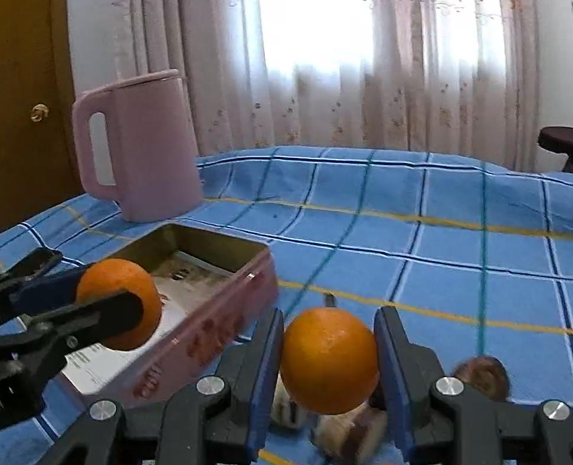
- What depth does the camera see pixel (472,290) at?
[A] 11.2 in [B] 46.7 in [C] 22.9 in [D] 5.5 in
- A
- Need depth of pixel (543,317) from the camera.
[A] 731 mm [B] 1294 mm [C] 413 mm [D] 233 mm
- D
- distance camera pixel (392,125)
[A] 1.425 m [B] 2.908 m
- A
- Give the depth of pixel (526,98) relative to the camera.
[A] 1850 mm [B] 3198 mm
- A
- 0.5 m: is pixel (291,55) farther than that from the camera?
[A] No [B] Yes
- B
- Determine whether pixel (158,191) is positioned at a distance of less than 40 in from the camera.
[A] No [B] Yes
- B
